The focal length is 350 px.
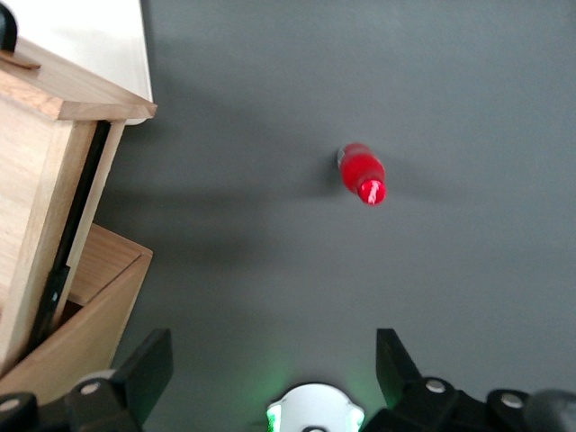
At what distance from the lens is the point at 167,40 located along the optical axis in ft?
1.608

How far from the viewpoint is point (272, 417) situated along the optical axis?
0.680 metres

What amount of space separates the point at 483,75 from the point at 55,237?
1.850 feet

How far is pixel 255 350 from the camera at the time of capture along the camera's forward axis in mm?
671

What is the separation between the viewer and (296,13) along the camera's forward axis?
1.547 ft

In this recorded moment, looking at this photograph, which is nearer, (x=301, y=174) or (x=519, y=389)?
(x=301, y=174)

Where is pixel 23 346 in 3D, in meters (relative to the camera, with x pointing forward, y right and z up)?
(0.354, -0.277, -0.135)

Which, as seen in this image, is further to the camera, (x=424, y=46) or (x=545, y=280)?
(x=545, y=280)

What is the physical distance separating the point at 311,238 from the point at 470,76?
1.108 feet

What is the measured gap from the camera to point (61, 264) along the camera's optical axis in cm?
34.9

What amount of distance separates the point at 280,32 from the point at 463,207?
15.16 inches

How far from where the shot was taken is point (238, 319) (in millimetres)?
647

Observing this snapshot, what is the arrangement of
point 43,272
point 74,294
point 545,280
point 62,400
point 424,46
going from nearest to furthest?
point 62,400
point 43,272
point 74,294
point 424,46
point 545,280

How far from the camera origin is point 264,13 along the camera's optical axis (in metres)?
0.473

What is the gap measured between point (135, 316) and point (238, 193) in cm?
32.5

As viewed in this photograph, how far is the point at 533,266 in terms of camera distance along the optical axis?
22.96 inches

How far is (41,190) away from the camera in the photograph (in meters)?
0.285

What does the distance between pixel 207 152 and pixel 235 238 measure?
0.490 ft

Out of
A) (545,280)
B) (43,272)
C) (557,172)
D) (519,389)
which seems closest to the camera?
(43,272)

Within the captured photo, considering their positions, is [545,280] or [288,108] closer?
[288,108]

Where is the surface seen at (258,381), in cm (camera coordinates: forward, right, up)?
(69.6, -6.8, -33.3)

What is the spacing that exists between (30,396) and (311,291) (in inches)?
20.20

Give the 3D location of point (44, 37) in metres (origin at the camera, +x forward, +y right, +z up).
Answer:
(0.496, -0.357, 0.259)
